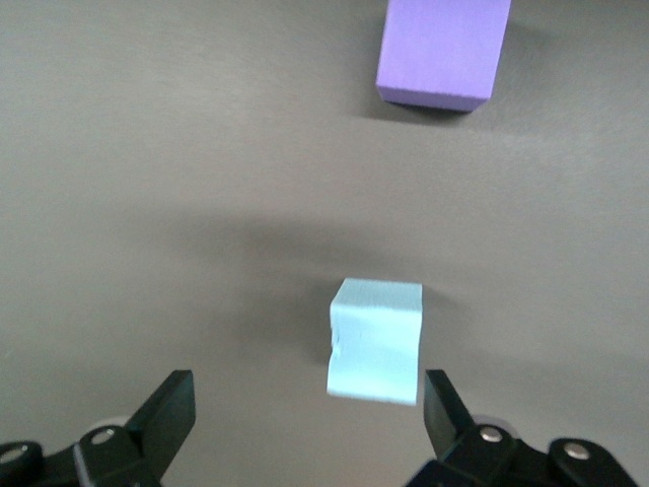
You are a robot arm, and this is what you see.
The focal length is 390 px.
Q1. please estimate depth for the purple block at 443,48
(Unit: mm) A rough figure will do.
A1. approximately 205 mm

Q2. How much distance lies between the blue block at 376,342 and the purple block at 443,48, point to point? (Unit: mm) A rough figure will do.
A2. approximately 171 mm

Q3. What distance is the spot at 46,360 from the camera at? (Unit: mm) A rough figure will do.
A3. approximately 381 mm

